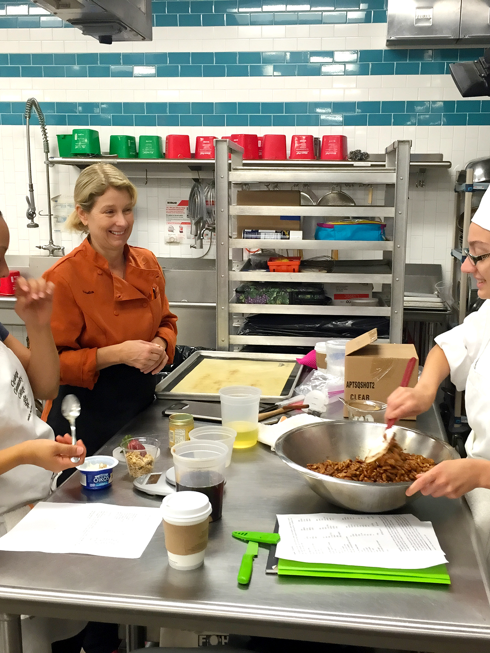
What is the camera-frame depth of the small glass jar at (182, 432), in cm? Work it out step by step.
Edges: (171, 414), (171, 448)
Real span across the view ≈ 9.7 cm
Apparent span = 448 − 414 = 34 px
Focal length ≈ 630 px
Distance = focal length × real span ÷ apparent span = 630 × 9.7 ÷ 34 = 179.7 cm
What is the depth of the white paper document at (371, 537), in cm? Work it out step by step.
Edges: (275, 551), (445, 554)
Real span across the view ≈ 35.5 cm
Apparent span = √((445 − 275)² + (554 − 551)²) = 170 px
Distance = focal length × real span ÷ apparent span = 630 × 35.5 ÷ 170 = 131.6 cm
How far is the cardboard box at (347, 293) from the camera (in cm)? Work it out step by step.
Edges: (323, 289), (372, 289)
Real span across the view ≈ 28.9 cm
Apparent span = 372 − 323 = 49 px
Distance = focal length × real span ÷ apparent span = 630 × 28.9 ÷ 49 = 371.6 cm
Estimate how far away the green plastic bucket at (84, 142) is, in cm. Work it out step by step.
Edges: (71, 142), (99, 142)
Real span across the view ≈ 22.1 cm
Apparent span = 99 − 71 = 28 px
Distance = focal length × real span ÷ apparent span = 630 × 22.1 ÷ 28 = 497.2 cm
